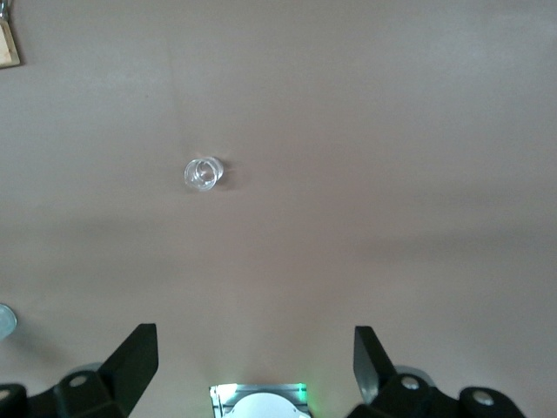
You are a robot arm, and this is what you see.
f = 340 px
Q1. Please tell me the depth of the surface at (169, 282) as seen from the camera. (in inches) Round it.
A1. 25 inches

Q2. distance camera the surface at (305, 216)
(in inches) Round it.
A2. 23 inches

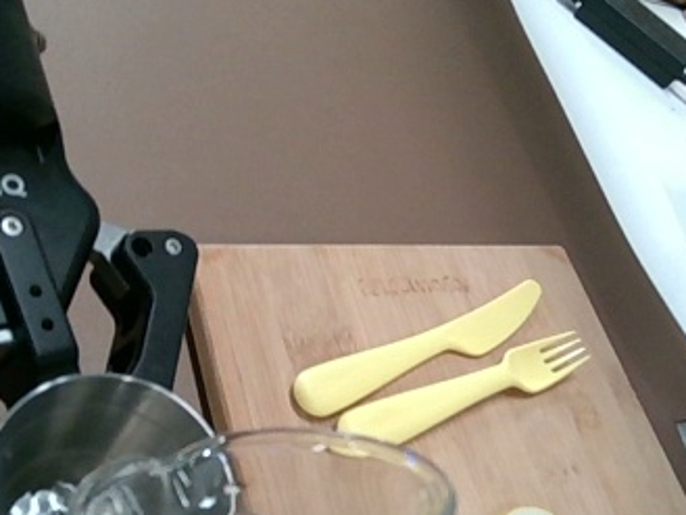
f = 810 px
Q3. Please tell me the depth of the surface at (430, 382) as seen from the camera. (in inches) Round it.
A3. 15 inches

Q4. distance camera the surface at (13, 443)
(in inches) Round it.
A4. 7 inches

